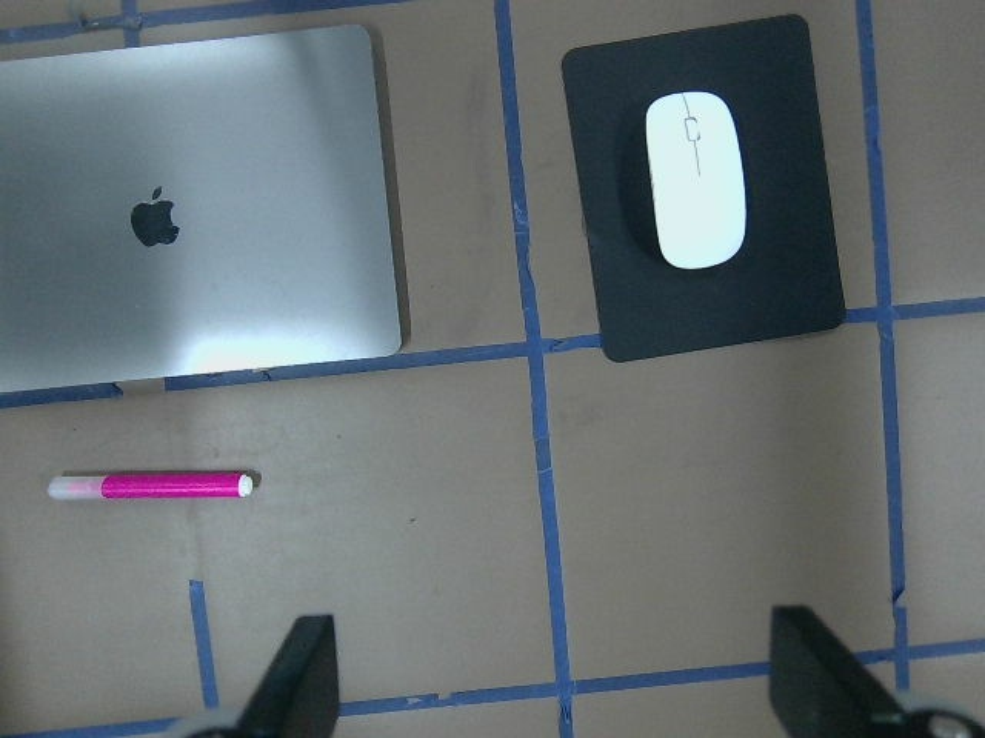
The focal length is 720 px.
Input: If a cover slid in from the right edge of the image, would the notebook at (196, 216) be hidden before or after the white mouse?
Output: after
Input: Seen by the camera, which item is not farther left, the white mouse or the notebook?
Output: the white mouse
